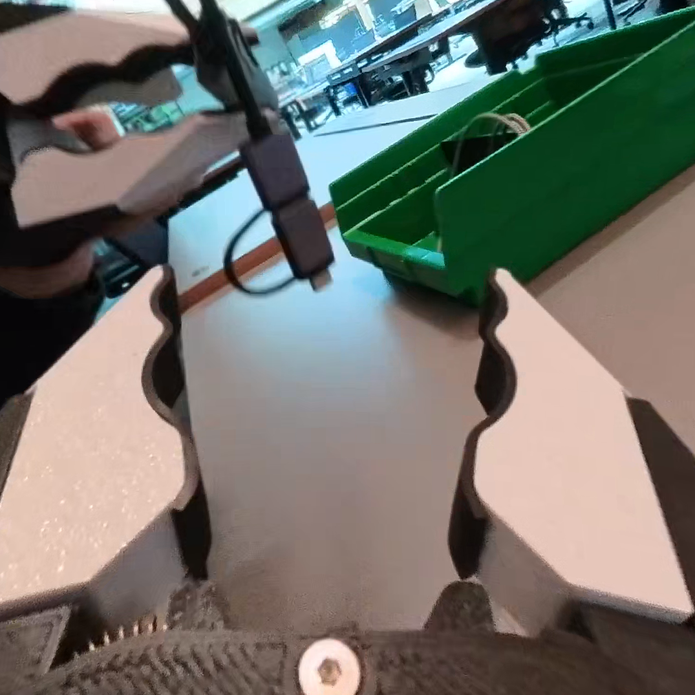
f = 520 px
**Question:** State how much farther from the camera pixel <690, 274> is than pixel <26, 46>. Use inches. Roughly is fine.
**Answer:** I'd say 5 in.

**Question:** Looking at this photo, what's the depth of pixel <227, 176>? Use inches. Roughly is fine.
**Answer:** Somewhere near 100 in.

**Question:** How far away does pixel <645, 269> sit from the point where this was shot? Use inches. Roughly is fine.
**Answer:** Maybe 13 in.

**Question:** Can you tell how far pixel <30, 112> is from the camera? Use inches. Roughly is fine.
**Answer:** Somewhere near 7 in.

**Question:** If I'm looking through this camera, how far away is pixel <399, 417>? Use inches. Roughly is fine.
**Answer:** Estimated at 13 in.

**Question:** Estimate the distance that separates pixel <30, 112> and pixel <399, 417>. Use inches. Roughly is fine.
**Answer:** roughly 10 in

